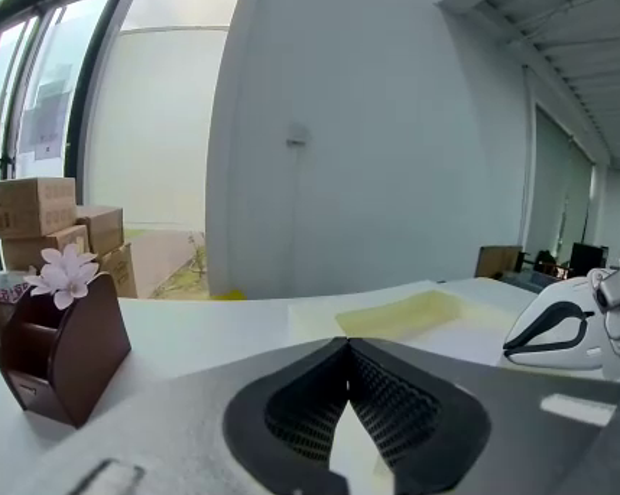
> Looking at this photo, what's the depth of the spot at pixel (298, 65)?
80.1cm.
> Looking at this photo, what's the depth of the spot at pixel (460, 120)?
100.6cm.
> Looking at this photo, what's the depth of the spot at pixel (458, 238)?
120.2cm.
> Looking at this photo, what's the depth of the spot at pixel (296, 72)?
81.0cm.
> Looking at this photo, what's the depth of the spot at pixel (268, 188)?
92.1cm.
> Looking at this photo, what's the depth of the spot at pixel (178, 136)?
105.7cm.
